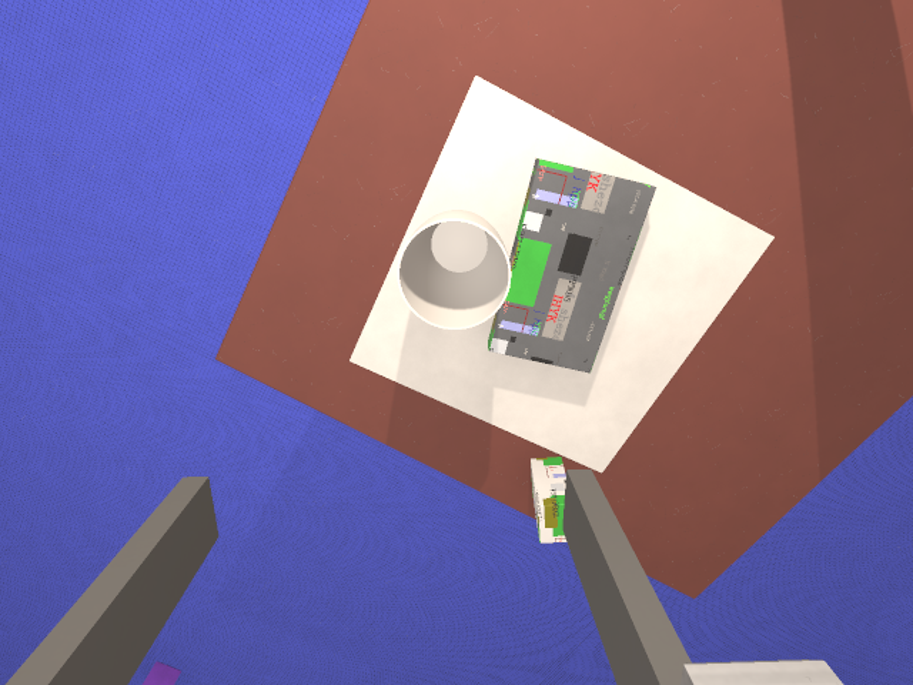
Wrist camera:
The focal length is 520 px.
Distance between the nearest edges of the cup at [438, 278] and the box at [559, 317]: 18 millimetres
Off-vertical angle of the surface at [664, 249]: 90 deg
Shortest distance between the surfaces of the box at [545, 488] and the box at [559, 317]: 136 millimetres
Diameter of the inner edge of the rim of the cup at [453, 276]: 93 millimetres
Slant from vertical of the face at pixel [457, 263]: 89 deg
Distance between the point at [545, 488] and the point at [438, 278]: 278 millimetres
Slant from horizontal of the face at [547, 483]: 90 deg
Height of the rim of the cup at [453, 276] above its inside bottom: 128 millimetres
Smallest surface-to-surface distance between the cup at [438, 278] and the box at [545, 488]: 246 millimetres
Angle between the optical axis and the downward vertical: 23 deg
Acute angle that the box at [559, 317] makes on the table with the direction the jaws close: 78 deg
